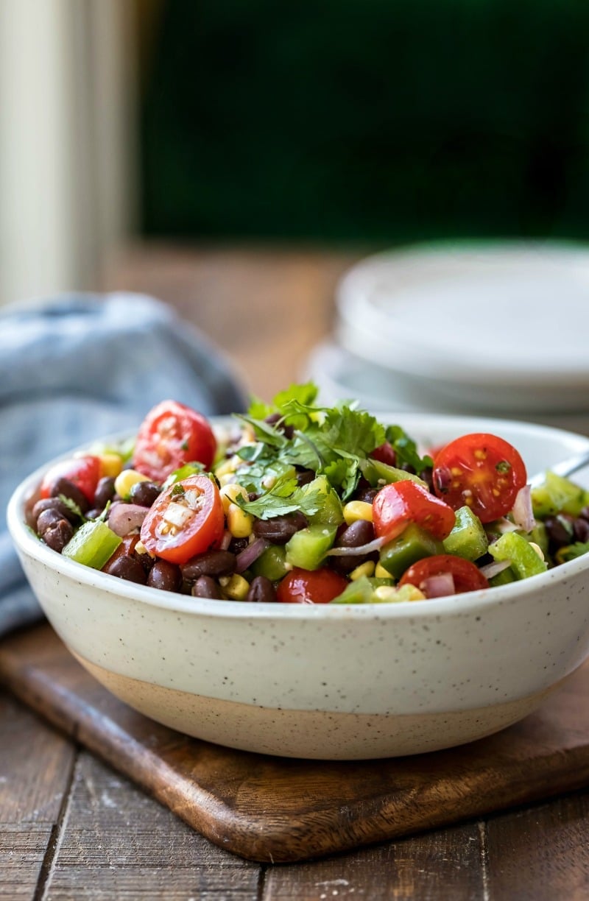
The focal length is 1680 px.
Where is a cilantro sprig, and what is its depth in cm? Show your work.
Location: (314, 450)
Edges: (239, 458), (412, 442)
Span in pixels = √((412 - 239)² + (458 - 442)²) = 174 px
True span ≈ 4.8 cm
Distance from the camera = focal length · true span / span in pixels = 1680 · 4.8 / 174 = 46.3 cm
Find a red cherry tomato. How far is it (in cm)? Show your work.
Location: (479, 475)
Edges: (433, 462), (523, 486)
Span in pixels = √((523 - 433)² + (486 - 462)²) = 93 px
True span ≈ 2.5 cm
Distance from the camera = focal length · true span / span in pixels = 1680 · 2.5 / 93 = 45.2 cm
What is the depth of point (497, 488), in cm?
45.9
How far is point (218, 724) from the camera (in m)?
0.451
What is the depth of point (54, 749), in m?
0.496
